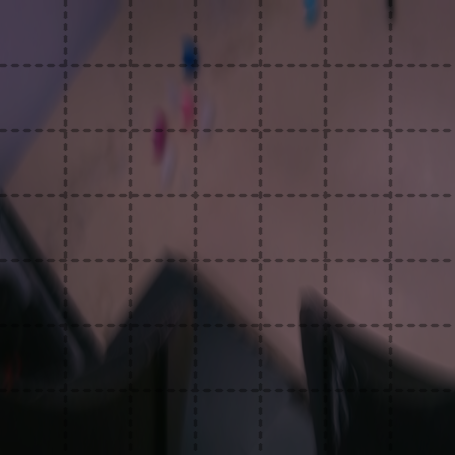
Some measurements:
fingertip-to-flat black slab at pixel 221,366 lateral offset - 0.8 inches left
